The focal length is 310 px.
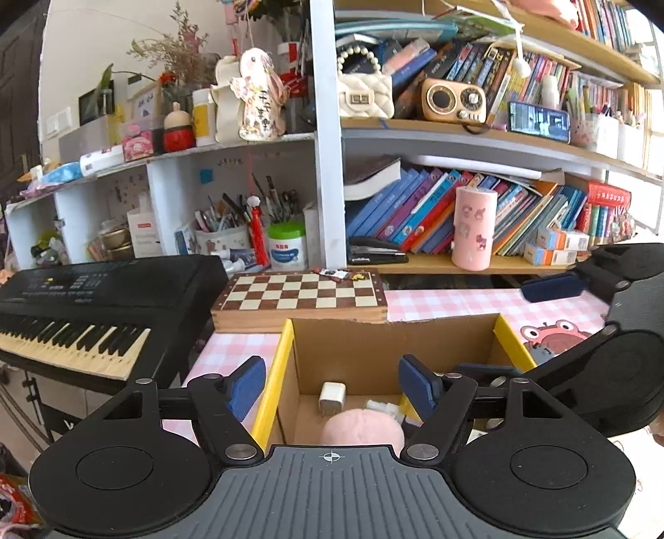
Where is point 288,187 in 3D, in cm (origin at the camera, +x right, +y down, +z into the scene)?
(-12.0, -26.0, 78.5)

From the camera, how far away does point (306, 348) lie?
334 millimetres

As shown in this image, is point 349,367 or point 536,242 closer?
point 349,367

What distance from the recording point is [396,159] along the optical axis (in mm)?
561

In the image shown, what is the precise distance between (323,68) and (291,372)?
1.563ft

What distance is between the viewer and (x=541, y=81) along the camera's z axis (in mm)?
460

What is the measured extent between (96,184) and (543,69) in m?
1.305

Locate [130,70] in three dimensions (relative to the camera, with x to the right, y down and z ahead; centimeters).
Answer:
(-64.0, -67.6, 63.5)

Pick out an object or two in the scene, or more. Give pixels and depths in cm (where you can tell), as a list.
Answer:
- pink cup (473, 228): 55.4 cm
- wooden chessboard (301, 296): 50.6 cm
- white plug adapter (331, 397): 33.2 cm
- pink plush (362, 427): 23.4 cm
- yellow cardboard box (274, 381)
- black keyboard (83, 298): 51.5 cm

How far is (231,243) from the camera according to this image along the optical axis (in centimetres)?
73.2

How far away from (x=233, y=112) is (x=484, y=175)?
0.518m

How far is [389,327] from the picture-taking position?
0.317 meters

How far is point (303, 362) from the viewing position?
34.2 cm

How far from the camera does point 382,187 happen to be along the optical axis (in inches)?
22.51

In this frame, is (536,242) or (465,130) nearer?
(465,130)

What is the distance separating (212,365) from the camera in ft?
1.383

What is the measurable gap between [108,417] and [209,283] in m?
0.551

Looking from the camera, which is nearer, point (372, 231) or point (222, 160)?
point (372, 231)
